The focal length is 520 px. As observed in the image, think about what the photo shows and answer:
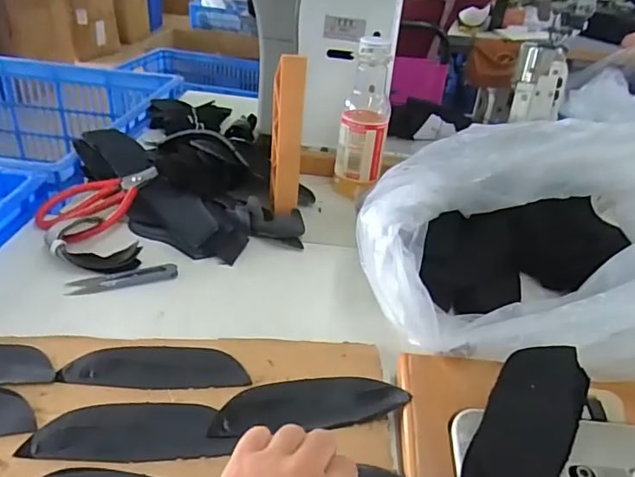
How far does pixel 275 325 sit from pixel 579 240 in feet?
1.183

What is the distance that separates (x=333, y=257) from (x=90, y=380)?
0.892 ft

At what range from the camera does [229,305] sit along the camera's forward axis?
502 mm

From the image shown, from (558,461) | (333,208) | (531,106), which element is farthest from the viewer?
(531,106)

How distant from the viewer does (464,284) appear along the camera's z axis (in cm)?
52.7

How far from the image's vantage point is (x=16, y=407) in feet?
1.211

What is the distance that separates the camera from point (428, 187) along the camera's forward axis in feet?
1.625

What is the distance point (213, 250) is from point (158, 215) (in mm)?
91

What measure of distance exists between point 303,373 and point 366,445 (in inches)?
3.06

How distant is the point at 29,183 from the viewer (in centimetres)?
61.9

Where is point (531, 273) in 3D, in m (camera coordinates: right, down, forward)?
(0.238, 0.039, 0.574)

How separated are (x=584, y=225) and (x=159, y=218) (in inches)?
19.21

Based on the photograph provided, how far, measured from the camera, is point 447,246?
1.708ft

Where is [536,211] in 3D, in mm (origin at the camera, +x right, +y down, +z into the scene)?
(249, -31, 586)

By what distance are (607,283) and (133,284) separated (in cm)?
42.4

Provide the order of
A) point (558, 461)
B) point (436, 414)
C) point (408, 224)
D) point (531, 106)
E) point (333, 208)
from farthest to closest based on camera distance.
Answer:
point (531, 106) → point (333, 208) → point (408, 224) → point (436, 414) → point (558, 461)

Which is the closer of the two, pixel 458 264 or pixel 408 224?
pixel 408 224

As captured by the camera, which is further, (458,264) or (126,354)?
(458,264)

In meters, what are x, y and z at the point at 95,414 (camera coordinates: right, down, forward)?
(-0.160, 0.127, 0.372)

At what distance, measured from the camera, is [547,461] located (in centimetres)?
29.8

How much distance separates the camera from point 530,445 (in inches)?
11.86

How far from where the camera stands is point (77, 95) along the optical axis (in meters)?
1.090

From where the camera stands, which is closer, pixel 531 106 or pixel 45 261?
pixel 45 261
